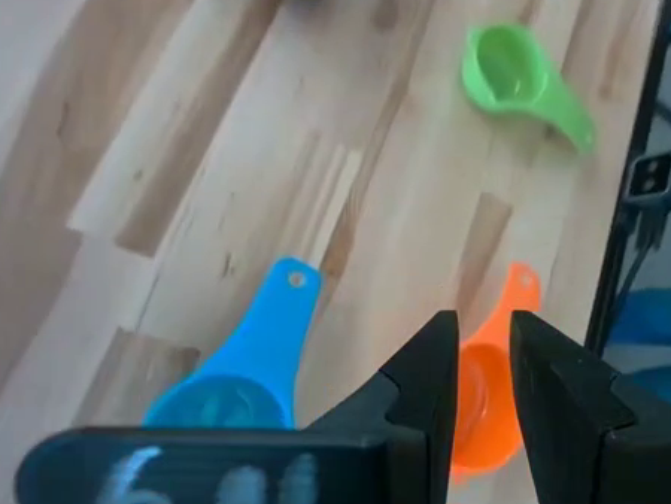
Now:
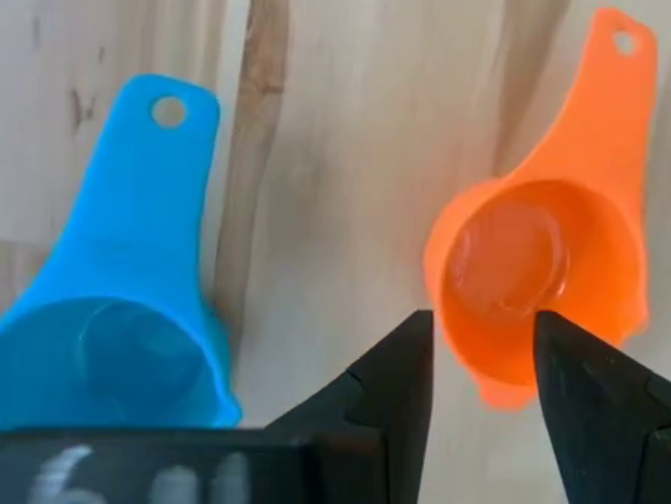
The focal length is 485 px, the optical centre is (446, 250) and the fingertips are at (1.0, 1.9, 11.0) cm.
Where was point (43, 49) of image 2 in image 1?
[222, 233]
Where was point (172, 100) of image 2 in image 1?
[298, 273]
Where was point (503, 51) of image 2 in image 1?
[459, 275]
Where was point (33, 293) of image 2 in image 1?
[207, 367]
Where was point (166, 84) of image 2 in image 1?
[296, 265]
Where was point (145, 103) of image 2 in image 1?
[286, 274]
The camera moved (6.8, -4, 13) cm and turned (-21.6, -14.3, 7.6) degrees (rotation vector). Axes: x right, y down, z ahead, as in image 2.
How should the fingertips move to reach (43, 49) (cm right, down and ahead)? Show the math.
In image 1: (222, 233)
Lens distortion: small
Without the rotation = (222, 233) rotated by (21.6, 14.3, -7.6) degrees = (334, 70)
Parallax in x = 334 − 43 = 291 px
Pixels from centre = 334 − 446 = -112 px
Depth = (focal length × move right − pixels from centre × move ahead) / parallax = (485 × 6.8 − (-112) × 13) / 291 = (3298 − (-1456)) / 291 = 4754 / 291 = 16.3 cm
Right of the camera ≈ -13.7 cm
Down from the camera ≈ -6.9 cm
From the fingertips = (right, down, depth) − fingertips = (-13.7, -6.9, 16.3) − (1.0, 1.9, 11.0) = (-14.7, -8.8, 5.3) cm
If I closed now, would that point be between the fingertips? no
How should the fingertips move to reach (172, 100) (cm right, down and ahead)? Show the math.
In image 1: (298, 273)
Lens distortion: small
Without the rotation = (298, 273) rotated by (21.6, 14.3, -7.6) degrees = (412, 99)
Parallax in x = 412 − 172 = 240 px
Pixels from centre = 412 − 446 = -34 px
Depth = (focal length × move right − pixels from centre × move ahead) / parallax = (485 × 6.8 − (-34) × 13) / 240 = (3298 − (-442)) / 240 = 3740 / 240 = 15.6 cm
Right of the camera = (x − centre x) × depth / focal length = (172 − 446) × 15.6 / 485 = -8.8 cm
Down from the camera = (y − centre y) × depth / focal length = (100 − 250) × 15.6 / 485 = -4.8 cm
From the fingertips = (right, down, depth) − fingertips = (-8.8, -4.8, 15.6) − (1.0, 1.9, 11.0) = (-9.8, -6.7, 4.6) cm
If I closed now, would that point be between the fingertips? no
